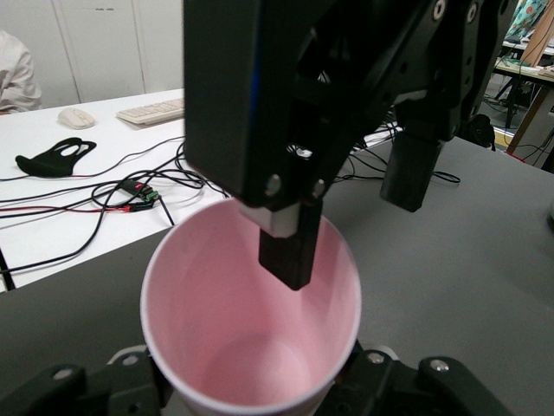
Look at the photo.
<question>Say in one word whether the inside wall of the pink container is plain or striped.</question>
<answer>Plain</answer>
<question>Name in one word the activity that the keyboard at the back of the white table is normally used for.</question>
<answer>Typing</answer>
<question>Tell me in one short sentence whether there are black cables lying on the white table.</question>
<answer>Yes, several black cables are lying on the white table.</answer>
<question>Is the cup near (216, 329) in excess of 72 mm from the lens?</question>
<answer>yes</answer>
